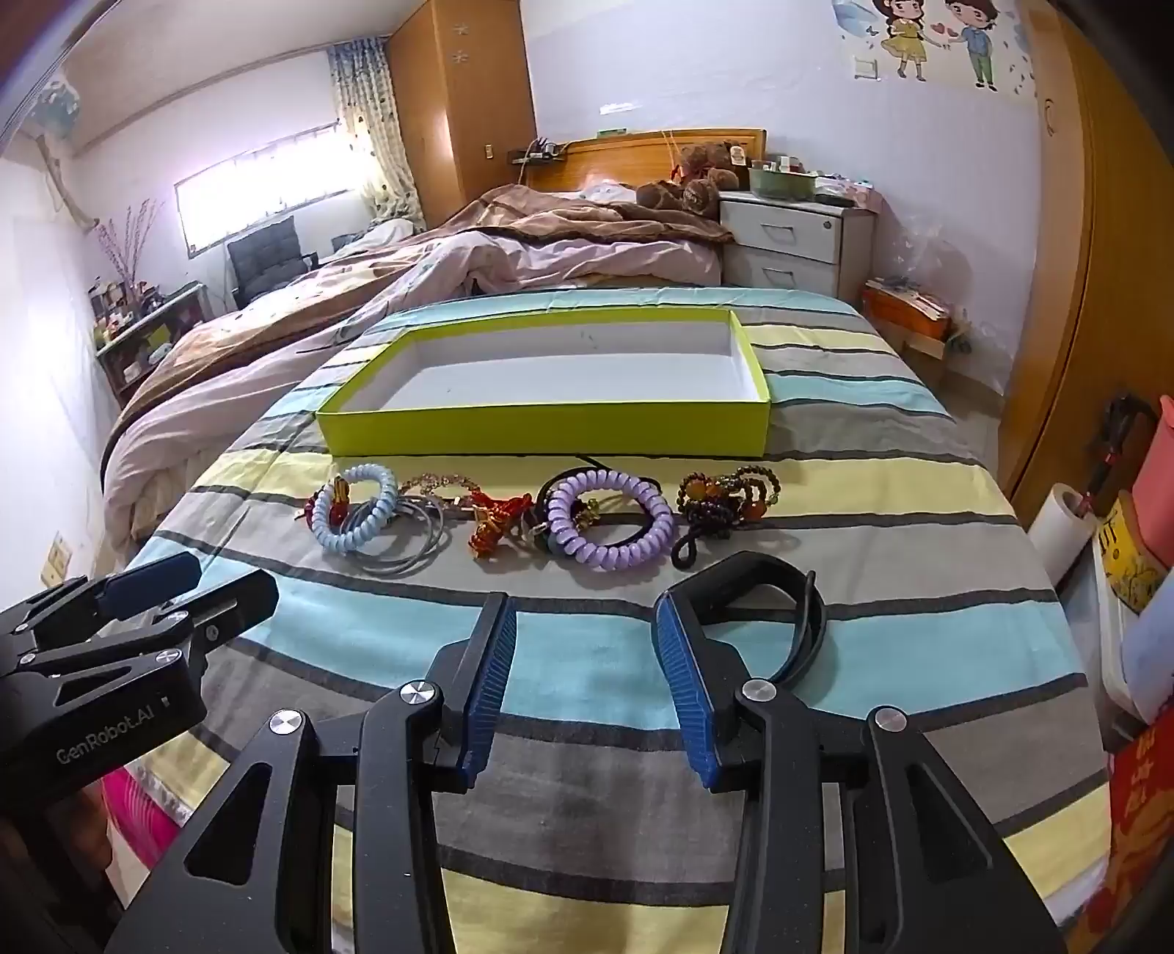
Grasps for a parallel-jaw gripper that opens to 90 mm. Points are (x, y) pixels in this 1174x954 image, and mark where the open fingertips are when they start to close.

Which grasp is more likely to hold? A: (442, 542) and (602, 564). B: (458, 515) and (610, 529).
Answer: B

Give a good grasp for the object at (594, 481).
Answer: [[554, 594], [607, 465]]

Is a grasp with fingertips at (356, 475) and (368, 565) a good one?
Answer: Yes

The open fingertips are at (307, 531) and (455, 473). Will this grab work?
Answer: Yes

